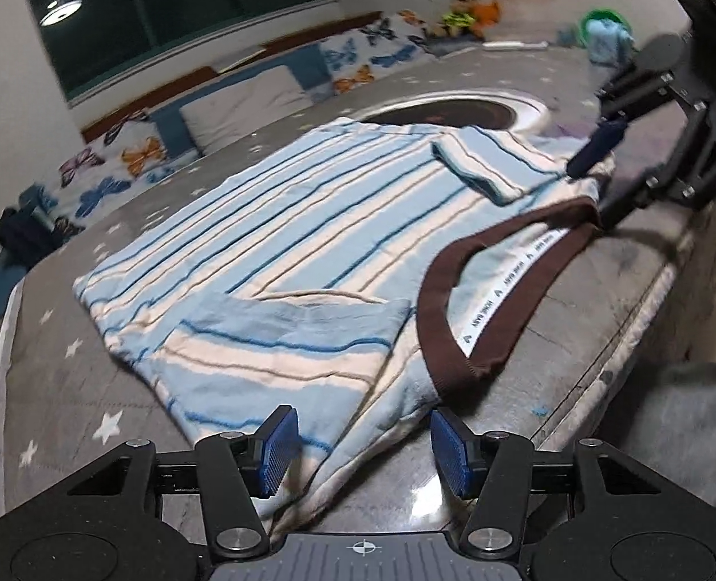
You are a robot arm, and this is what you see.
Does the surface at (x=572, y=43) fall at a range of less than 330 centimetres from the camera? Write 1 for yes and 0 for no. 1
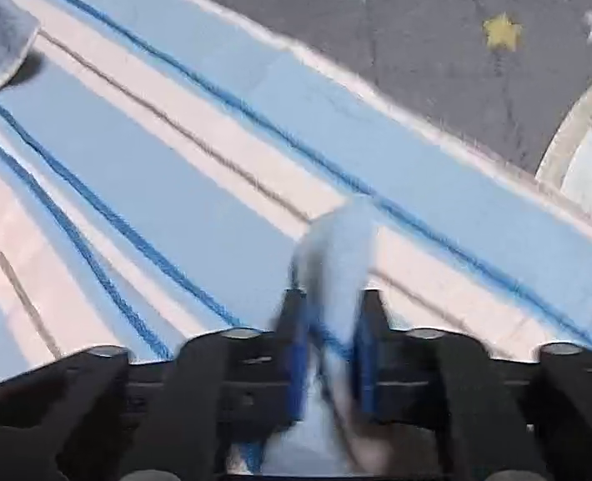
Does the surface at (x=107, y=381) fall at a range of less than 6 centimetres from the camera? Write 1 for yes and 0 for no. 0
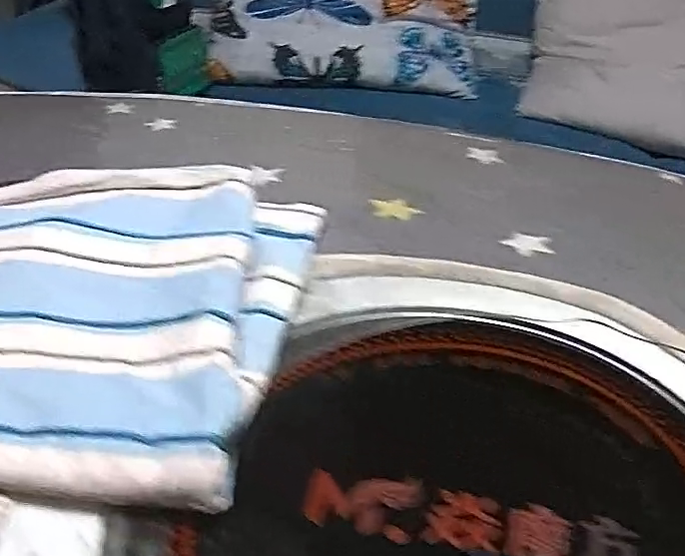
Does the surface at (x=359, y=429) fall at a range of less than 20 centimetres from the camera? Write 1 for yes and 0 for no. 0
